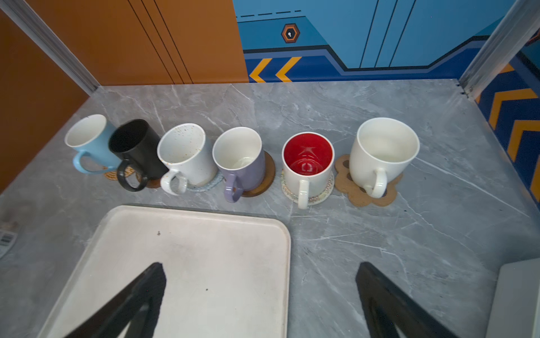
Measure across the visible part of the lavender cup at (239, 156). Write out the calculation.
Real size ≈ 11.2 cm
Opposite edges: (231, 129), (249, 190)
Apparent size = √((249 - 231)² + (190 - 129)²) = 64 px
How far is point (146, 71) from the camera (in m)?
0.647
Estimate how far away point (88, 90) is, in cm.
71.4
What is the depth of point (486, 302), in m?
0.252
